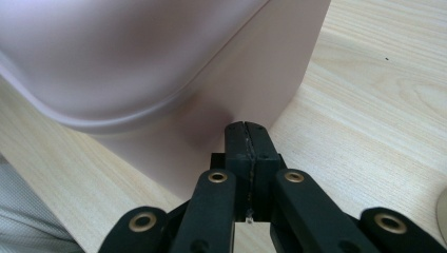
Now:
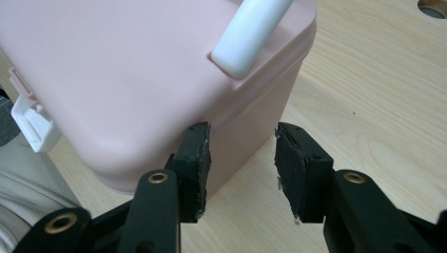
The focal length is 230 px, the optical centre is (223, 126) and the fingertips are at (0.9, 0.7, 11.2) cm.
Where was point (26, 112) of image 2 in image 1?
out of view
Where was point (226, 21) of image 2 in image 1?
out of view
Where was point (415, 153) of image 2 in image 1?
out of view
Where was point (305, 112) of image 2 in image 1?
[328, 66]
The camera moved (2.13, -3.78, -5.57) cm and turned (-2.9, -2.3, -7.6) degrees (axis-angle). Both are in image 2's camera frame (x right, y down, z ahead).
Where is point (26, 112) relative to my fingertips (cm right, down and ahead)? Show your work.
In image 1: out of view, so can't triangulate
Estimated depth ≈ 15.8 cm
Right of the camera = (x − centre x) × depth / focal length = (26 − 223) × 15.8 / 230 = -13.5 cm
Down from the camera = (y − centre y) × depth / focal length = (112 − 126) × 15.8 / 230 = -1.0 cm
Offset = (right, down, depth) − fingertips = (-13.5, -1.0, 15.8) − (0.9, 0.7, 11.2) = (-14.4, -1.7, 4.6) cm
Is that point where the fingertips would close? no
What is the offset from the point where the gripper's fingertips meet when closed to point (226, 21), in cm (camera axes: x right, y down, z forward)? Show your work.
In image 1: out of view, so can't triangulate
Estimated depth ≈ 9.8 cm
Right of the camera = (x − centre x) × depth / focal length = (226 − 223) × 9.8 / 230 = 0.1 cm
Down from the camera = (y − centre y) × depth / focal length = (21 − 126) × 9.8 / 230 = -4.5 cm
Offset = (right, down, depth) − fingertips = (0.1, -4.5, 9.8) − (0.9, 0.7, 11.2) = (-0.8, -5.2, -1.4) cm
Is that point where the fingertips would close? no
